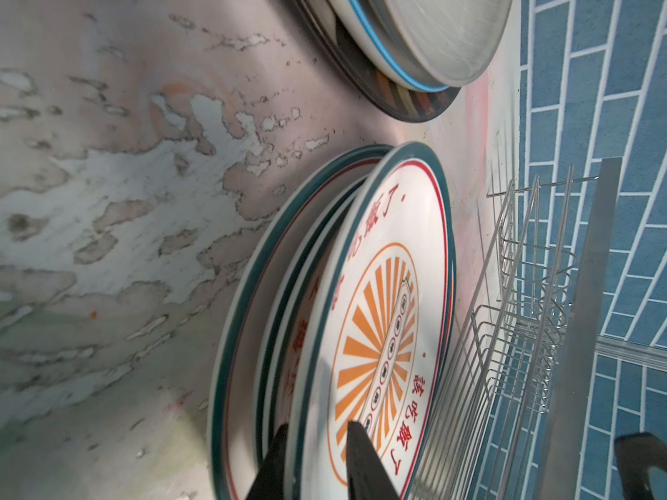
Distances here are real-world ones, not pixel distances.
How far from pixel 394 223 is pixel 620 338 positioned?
2.884 feet

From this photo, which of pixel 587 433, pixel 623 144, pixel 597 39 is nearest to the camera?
pixel 597 39

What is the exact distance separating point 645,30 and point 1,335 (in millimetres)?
604

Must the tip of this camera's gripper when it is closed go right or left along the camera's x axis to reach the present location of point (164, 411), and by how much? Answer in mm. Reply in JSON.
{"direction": "left", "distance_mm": 53}

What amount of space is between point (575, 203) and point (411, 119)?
0.561 metres

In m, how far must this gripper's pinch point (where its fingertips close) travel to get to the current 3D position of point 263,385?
0.024

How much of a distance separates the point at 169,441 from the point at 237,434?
2.4cm

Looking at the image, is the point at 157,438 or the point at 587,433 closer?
the point at 157,438

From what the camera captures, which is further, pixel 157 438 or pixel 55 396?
pixel 157 438

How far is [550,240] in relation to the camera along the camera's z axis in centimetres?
61.4

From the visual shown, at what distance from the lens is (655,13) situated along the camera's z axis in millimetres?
364

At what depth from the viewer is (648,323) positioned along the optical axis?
0.629m

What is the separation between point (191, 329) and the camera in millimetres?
95

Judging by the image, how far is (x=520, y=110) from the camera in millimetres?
490

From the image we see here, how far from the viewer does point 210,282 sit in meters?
0.099

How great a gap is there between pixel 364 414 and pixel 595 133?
547mm

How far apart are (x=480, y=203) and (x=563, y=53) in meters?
0.245

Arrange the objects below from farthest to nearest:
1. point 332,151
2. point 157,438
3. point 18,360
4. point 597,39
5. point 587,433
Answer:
point 587,433, point 597,39, point 332,151, point 157,438, point 18,360

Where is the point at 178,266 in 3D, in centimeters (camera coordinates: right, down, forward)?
(-5.2, 0.5, 9.1)

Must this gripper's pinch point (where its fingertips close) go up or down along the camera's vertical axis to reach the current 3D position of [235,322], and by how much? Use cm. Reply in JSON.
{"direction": "up", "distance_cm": 3.6}

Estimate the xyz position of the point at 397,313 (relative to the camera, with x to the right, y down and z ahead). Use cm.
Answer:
(3.7, 3.6, 16.7)

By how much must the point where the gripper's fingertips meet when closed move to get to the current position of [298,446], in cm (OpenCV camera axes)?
(-0.3, -1.4, -2.5)

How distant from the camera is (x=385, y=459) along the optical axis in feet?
0.528

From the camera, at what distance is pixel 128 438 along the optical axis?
0.269ft

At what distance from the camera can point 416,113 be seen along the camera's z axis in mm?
151

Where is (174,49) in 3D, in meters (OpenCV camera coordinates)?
(-0.048, -0.055, 0.086)

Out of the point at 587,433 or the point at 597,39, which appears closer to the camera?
the point at 597,39
